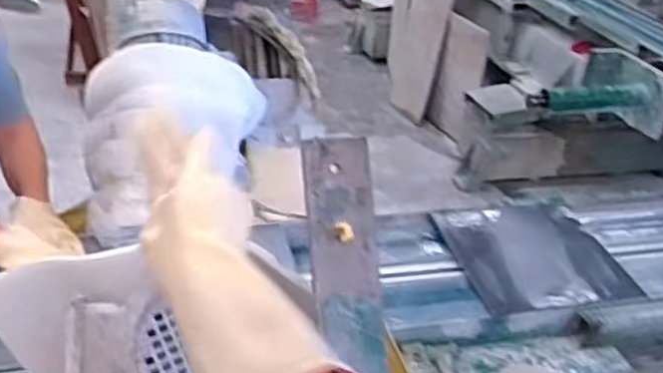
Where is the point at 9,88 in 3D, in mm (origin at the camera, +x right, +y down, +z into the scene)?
(-550, -164, 1218)

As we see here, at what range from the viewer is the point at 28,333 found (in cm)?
67.2

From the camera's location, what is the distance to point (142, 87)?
3.898 ft

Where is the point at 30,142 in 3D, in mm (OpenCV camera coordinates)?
(-533, -75, 1251)

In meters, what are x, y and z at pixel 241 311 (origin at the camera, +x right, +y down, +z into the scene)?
(-0.051, 0.073, 0.394)

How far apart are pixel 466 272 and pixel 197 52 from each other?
1.921ft

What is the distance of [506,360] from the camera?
1086 mm

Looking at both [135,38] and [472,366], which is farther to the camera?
[135,38]

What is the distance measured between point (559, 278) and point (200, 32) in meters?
0.765

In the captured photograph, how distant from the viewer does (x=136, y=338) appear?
21.34 inches

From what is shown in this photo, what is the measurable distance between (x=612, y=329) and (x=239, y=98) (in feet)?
2.441

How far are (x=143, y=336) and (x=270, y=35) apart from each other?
982mm

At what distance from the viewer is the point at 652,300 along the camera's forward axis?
1.171 meters

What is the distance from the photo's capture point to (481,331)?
42.31 inches

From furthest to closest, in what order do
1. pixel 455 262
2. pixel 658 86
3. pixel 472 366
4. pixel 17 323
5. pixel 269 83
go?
pixel 658 86
pixel 269 83
pixel 455 262
pixel 472 366
pixel 17 323

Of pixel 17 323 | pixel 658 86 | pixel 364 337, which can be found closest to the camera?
pixel 364 337

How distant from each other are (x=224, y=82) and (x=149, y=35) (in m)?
0.153

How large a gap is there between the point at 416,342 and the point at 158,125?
566 millimetres

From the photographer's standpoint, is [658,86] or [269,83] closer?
[269,83]

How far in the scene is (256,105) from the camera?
127.5 centimetres

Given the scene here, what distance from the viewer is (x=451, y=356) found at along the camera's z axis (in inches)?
41.28

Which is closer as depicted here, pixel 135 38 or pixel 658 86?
pixel 135 38

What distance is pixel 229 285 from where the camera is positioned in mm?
402
